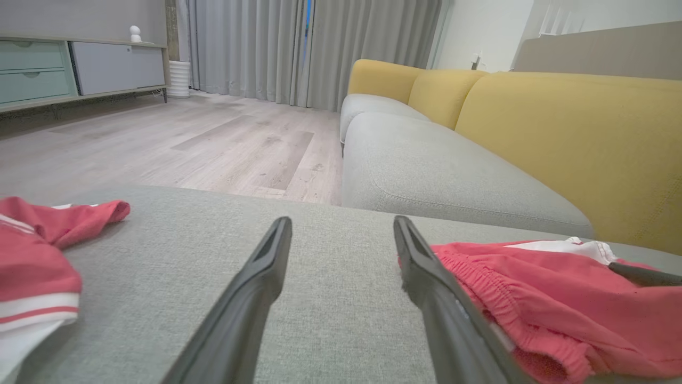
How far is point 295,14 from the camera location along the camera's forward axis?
117.02 inches

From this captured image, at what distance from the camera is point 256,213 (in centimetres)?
32.1

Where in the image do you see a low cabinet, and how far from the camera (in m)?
(80, 69), 1.494 m

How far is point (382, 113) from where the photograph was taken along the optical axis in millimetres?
1403

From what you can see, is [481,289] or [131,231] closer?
[481,289]

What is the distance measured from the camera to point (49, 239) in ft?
0.69

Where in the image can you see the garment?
(31,267)

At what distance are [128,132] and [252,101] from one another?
1886 millimetres

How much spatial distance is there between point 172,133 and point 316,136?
3.342 ft

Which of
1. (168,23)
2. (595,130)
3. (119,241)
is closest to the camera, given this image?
(119,241)

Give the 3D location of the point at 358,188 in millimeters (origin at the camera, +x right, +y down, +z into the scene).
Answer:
(43, -39, 649)

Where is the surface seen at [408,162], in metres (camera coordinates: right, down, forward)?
(0.169, -0.103, 0.656)

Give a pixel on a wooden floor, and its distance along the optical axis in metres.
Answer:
[187,144], 1.549 metres

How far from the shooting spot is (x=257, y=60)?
317.4 cm

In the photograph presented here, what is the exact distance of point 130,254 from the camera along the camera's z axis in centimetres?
22.6

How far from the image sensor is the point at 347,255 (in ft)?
0.86

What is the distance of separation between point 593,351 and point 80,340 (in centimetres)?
31.9

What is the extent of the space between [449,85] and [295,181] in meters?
1.16

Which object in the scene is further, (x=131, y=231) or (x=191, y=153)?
(x=191, y=153)

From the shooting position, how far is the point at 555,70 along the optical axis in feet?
3.99
